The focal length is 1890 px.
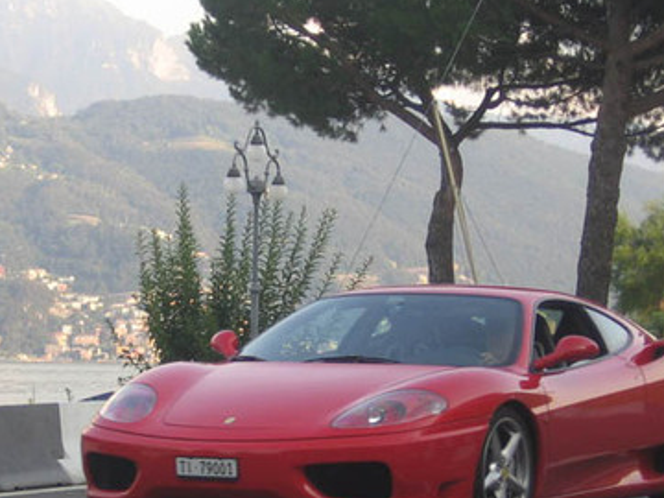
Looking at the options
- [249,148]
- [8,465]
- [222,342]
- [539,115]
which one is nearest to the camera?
[222,342]

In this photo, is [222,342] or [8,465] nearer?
[222,342]

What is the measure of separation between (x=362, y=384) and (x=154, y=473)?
1.10 meters

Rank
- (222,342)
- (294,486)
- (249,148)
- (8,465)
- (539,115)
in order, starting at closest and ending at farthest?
(294,486), (222,342), (8,465), (249,148), (539,115)

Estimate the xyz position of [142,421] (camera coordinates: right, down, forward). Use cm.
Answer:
(-94, 86, 935)

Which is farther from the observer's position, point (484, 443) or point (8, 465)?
point (8, 465)

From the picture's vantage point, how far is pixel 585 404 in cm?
1017

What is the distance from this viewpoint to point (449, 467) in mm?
8988

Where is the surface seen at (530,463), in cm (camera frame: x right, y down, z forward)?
(101, 110, 965)

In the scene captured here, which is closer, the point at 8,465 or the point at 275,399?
the point at 275,399

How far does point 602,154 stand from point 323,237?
7592 mm

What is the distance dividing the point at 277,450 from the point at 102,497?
1201 millimetres

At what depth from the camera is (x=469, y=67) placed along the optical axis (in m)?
39.8

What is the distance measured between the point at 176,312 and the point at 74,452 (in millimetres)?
16333

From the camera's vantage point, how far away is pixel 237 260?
32511mm

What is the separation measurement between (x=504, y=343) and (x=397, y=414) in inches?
49.9

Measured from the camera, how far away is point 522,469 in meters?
9.60

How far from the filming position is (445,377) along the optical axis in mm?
9313

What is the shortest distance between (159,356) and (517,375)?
887 inches

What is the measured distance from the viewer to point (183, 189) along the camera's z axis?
32.2 meters

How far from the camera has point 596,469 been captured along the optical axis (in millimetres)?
10301

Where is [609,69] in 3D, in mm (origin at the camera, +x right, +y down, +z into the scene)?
(5498, -3560, 37660)

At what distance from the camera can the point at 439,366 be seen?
966cm
